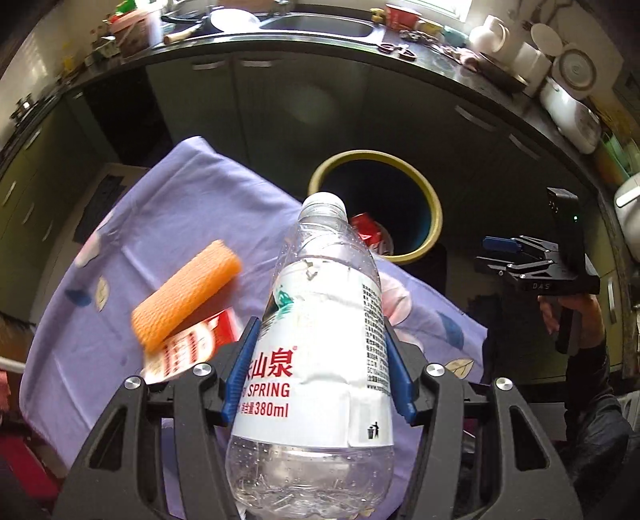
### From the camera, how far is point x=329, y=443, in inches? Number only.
2.2

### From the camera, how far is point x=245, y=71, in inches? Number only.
21.1

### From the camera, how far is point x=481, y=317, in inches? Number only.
38.8

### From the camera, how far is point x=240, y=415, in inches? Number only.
2.7

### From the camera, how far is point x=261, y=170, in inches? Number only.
38.0

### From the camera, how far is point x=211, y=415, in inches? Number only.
2.4

